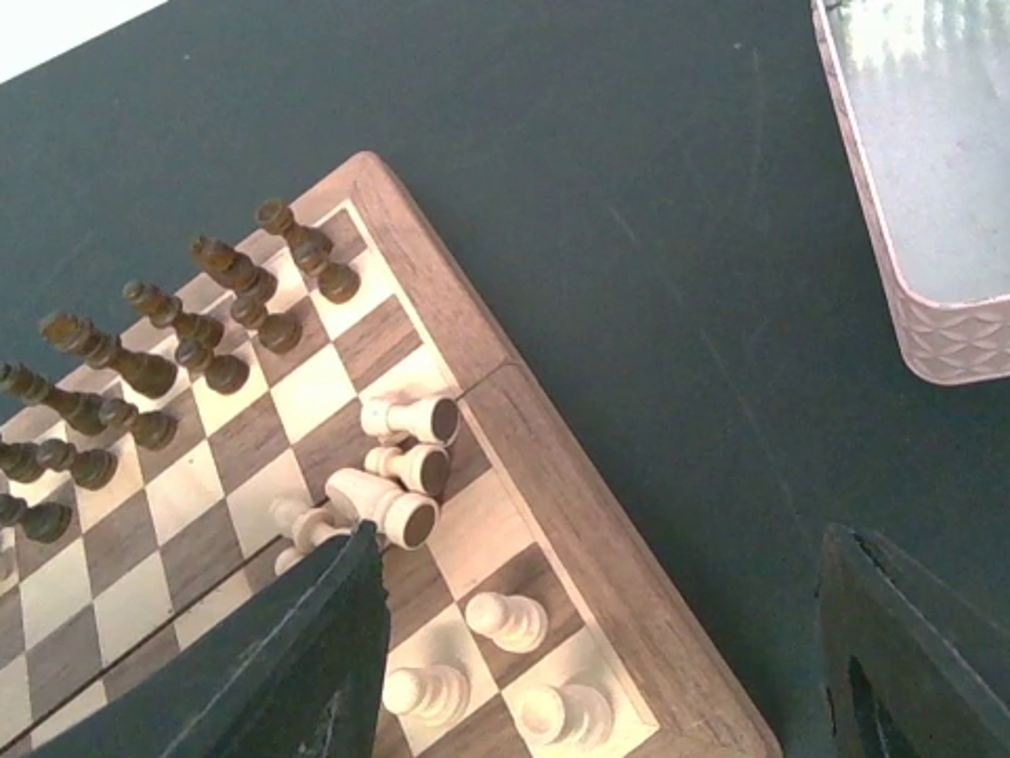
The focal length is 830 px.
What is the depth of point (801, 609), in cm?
23.4
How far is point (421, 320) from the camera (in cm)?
30.5
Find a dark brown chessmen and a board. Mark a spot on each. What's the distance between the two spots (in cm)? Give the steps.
Dark brown chessmen: at (70, 332), depth ≈ 30.2 cm
Board: at (162, 551), depth ≈ 29.6 cm
Difference in the image plane ≈ 8.7 cm
Depth difference = 30.2 − 29.6 = 0.6 cm
Straight-line distance = √(difference in the image plane² + depth difference²) = √(8.7² + 0.6²) = 8.7 cm
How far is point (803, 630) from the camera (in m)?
0.232
